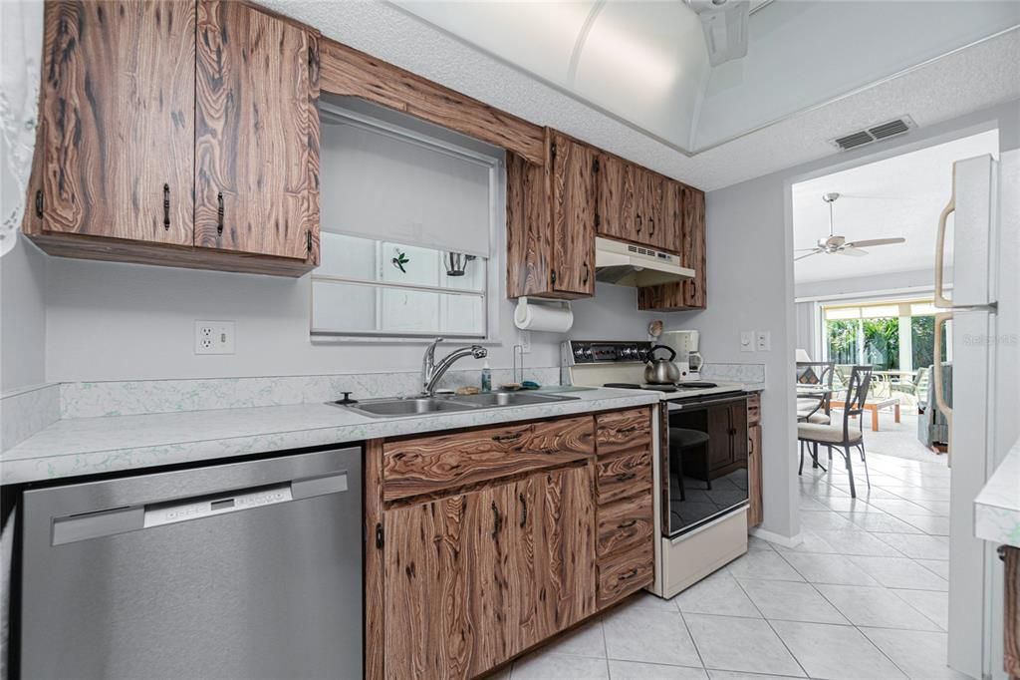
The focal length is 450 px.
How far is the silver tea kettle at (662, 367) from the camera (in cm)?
275.8
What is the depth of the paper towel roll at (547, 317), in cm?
243.8
